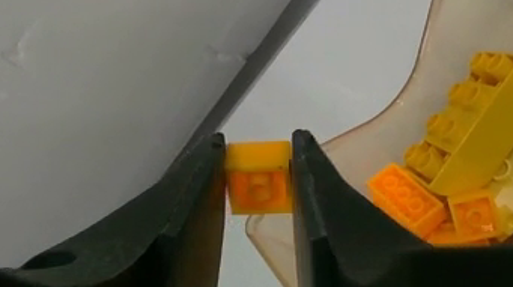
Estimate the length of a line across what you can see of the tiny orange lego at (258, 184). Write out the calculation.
Actual span ~ 1.7 cm
Edge pixels: (257, 141), (260, 213)
Span in pixels = sqrt((260 - 257)**2 + (213 - 141)**2) = 72 px
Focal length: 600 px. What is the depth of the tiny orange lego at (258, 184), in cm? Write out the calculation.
Depth = focal length * actual span / span in pixels = 600 * 1.7 / 72 = 14.2 cm
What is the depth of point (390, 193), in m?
0.246
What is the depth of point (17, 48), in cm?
38.5
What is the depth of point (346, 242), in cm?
7.9
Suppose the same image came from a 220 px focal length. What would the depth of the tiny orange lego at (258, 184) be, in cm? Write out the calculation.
Depth = focal length * actual span / span in pixels = 220 * 1.7 / 72 = 5.2 cm
